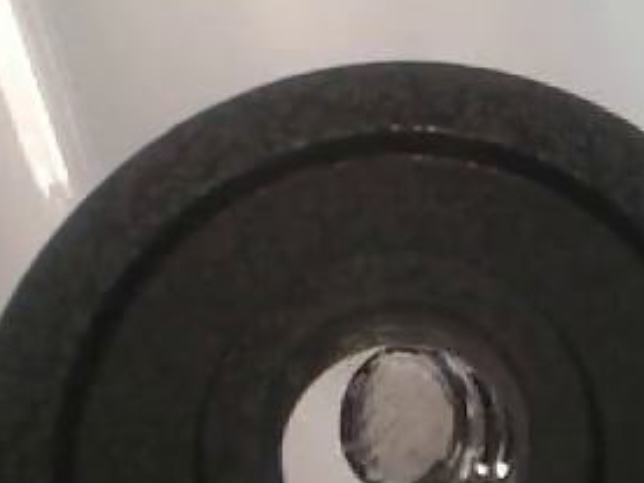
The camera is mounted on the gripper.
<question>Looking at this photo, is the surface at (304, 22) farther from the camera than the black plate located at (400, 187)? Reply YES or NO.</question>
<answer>YES</answer>
